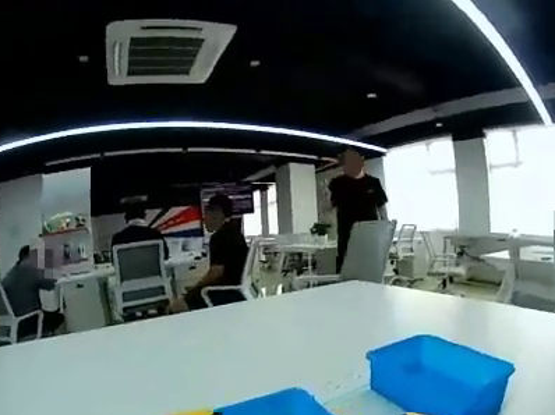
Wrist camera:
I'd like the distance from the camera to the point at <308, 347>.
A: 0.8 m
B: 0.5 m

B

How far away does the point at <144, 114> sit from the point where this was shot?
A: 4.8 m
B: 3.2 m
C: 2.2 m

B

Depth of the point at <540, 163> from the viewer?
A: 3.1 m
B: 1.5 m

A

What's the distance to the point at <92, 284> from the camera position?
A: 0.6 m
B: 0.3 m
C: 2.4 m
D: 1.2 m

C

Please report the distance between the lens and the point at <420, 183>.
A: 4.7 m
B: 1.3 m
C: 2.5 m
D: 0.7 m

A

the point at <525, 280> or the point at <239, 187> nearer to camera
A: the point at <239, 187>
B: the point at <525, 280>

B

